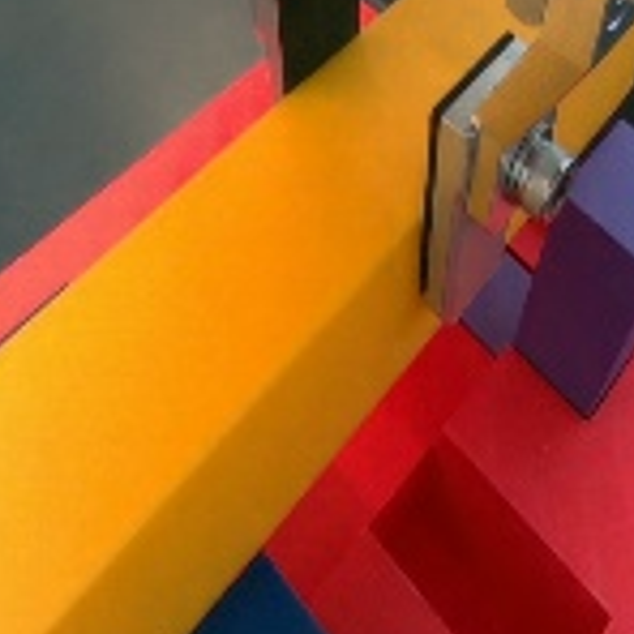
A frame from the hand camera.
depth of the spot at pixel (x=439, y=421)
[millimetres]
Its depth is about 216 mm.

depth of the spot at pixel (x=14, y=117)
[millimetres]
Its depth is about 341 mm.

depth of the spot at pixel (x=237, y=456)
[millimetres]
Its depth is about 108 mm.

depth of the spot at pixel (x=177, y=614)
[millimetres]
Its depth is about 113 mm.

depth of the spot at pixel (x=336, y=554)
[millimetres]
Its depth is about 197 mm.

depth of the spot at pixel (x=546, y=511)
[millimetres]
Its depth is about 191 mm.

